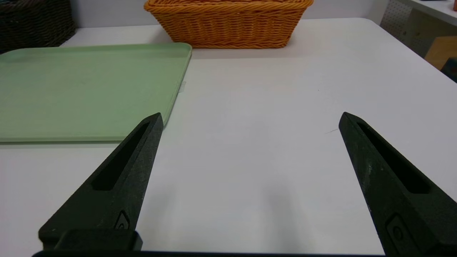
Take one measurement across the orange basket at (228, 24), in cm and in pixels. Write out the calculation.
Real span ≈ 24.0 cm
Opposite edges: (160, 24), (297, 24)
Span in the image = 297 − 160 = 137 px
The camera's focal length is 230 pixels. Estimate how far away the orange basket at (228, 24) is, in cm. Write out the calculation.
Depth = focal length × real span ÷ span in the image = 230 × 24.0 ÷ 137 = 40.3 cm
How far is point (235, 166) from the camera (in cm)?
23.2
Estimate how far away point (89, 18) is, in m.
0.588
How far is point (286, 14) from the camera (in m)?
0.377
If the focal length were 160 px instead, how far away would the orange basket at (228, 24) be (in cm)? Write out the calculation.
Depth = focal length × real span ÷ span in the image = 160 × 24.0 ÷ 137 = 28.0 cm
